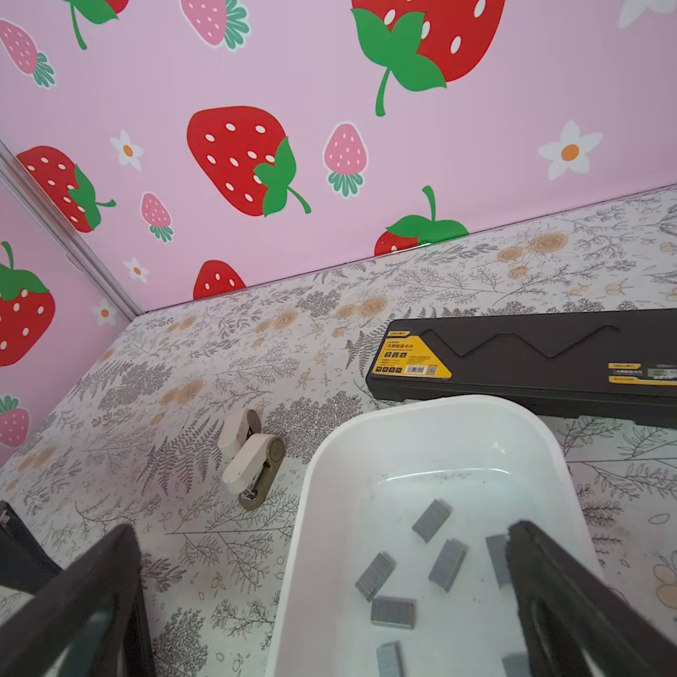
Pushed sideways the short way to the frame's border, which border does the white tray at pixel (467, 449) hit, left or right?
(A) left
(B) right
B
Would turning the camera left reduce the error in centring the white tray at pixel (467, 449)?
(A) no
(B) yes
A
